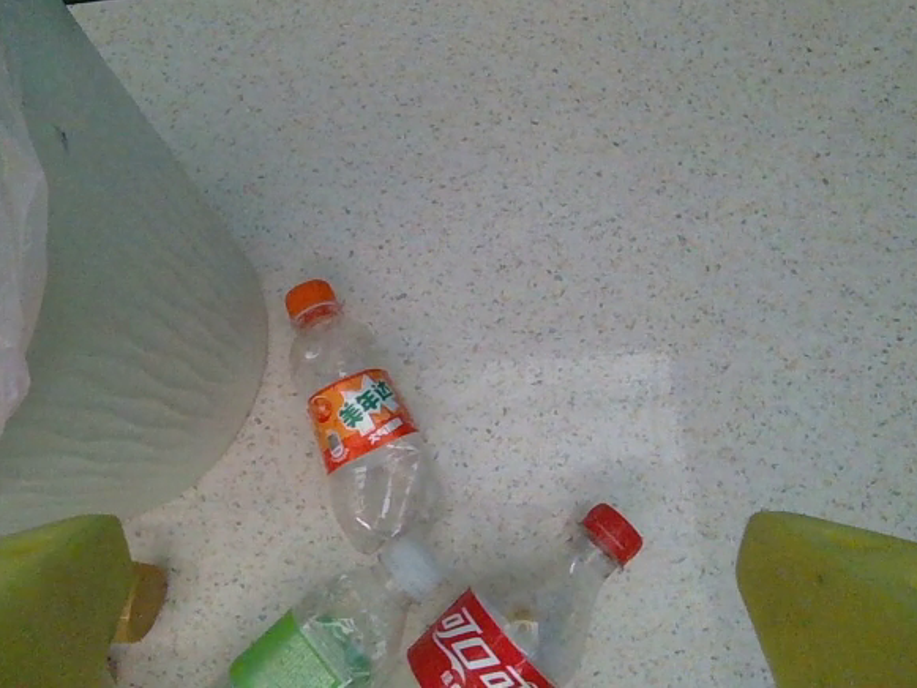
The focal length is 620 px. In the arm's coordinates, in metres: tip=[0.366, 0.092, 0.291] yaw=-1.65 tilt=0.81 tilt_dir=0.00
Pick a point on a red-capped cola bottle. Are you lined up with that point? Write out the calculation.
Red-capped cola bottle: at (523, 625)
Going straight down, the gripper lands at: (471, 541)
Offset right in the image ≈ 0.024 m
Offset up in the image ≈ -0.038 m
Image right, in the arm's axes = (cos(yaw), sin(yaw)) = (cos(-1.65), sin(-1.65)) = (-0.079, -0.997)
Image up, in the arm's axes = (-sin(yaw), cos(yaw)) = (0.997, -0.079)
Move = offset right * image right + offset up * image up = 0.024 * (-0.079, -0.997) + (-0.038) * (0.997, -0.079) = (-0.040, -0.021) m
Target = tip + move = (0.366, 0.092) + (-0.040, -0.021) = (0.326, 0.071) m
Distance to move = sqrt((-0.040)^2 + (-0.021)^2) = 0.045 m
Lined up (within 0.02 m)? 0.045 >= 0.02, so no
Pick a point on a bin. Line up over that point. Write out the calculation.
Bin: at (122, 358)
Going straight down, the gripper lands at: (471, 541)
Offset right in the image ≈ -0.126 m
Offset up in the image ≈ 0.065 m
Image right, in the arm's axes = (cos(yaw), sin(yaw)) = (cos(-1.65), sin(-1.65)) = (-0.079, -0.997)
Image up, in the arm's axes = (-sin(yaw), cos(yaw)) = (0.997, -0.079)
Move = offset right * image right + offset up * image up = -0.126 * (-0.079, -0.997) + 0.065 * (0.997, -0.079) = (0.075, 0.120) m
Target = tip + move = (0.366, 0.092) + (0.075, 0.120) = (0.441, 0.212) m
Distance to move = sqrt(0.075^2 + 0.120^2) = 0.142 m
Lined up before moving (within 0.02 m)? 0.142 >= 0.02, so no
